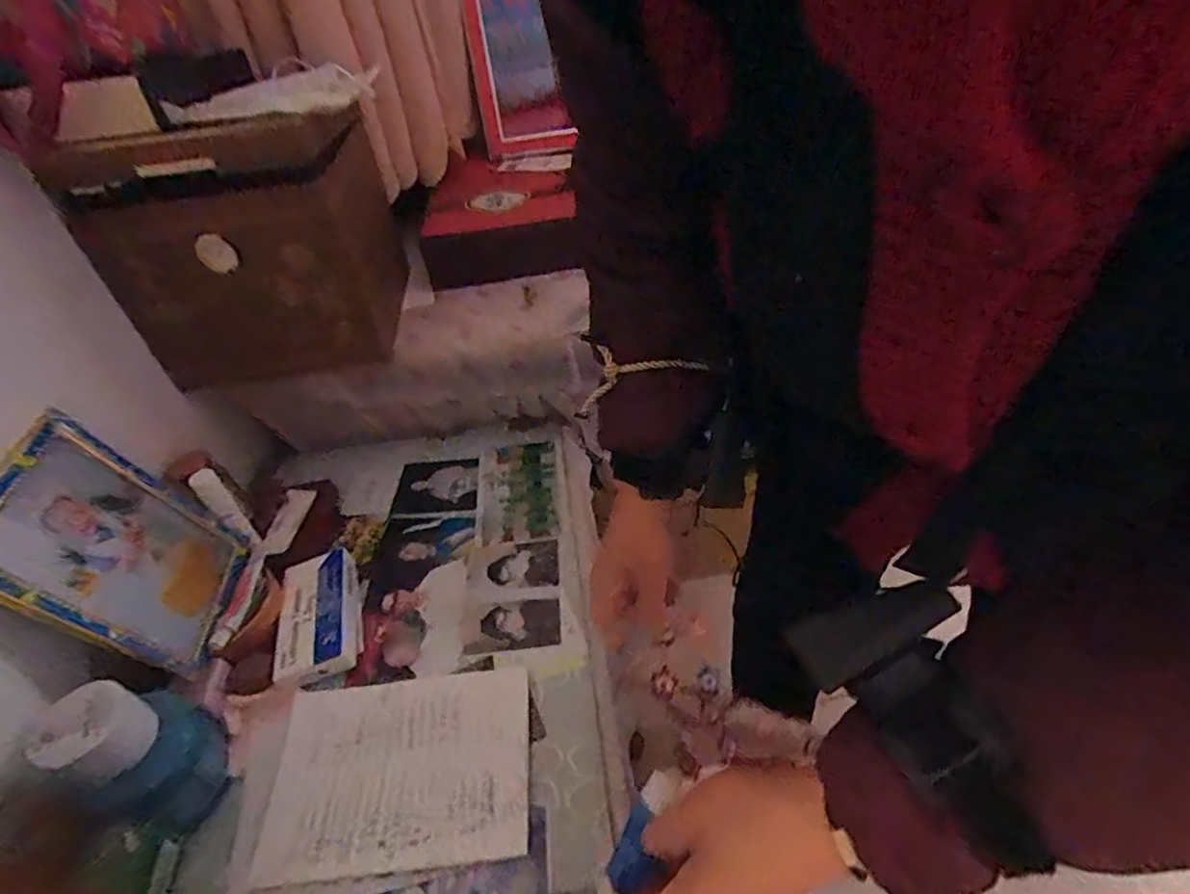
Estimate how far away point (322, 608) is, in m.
0.54
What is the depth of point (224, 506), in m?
0.57
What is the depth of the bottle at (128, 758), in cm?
43.2
